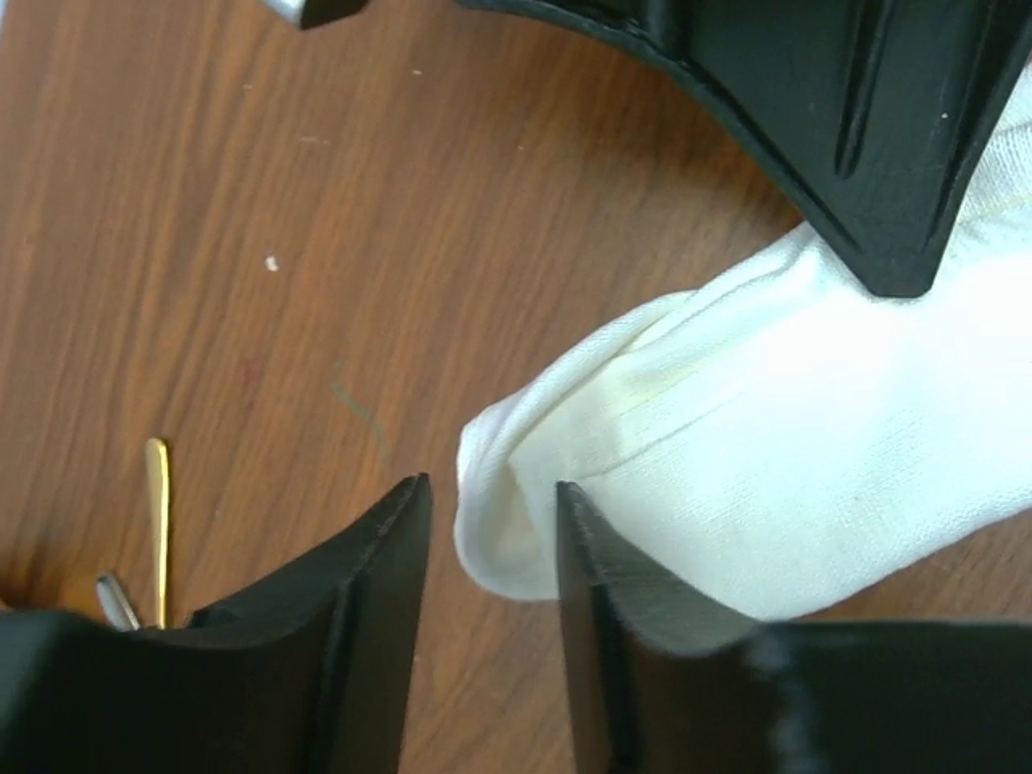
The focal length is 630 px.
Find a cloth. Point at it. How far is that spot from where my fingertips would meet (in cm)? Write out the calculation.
Where the fingertips would meet: at (491, 496), depth ≈ 14.8 cm
Cloth: at (790, 434), depth ≈ 15.1 cm
Forward = object depth − fingertip depth = 15.1 − 14.8 = 0.3 cm
Right of the fingertips ≈ 7.2 cm
Down from the fingertips ≈ -1.4 cm
Total distance = √(forward² + right² + down²) = √(0.3² + 7.2² + (-1.4)²) = 7.3 cm
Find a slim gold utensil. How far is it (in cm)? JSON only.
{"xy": [155, 452], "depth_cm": 26.4}
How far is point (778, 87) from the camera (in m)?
0.124
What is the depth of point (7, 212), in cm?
30.3
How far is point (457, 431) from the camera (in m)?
0.209
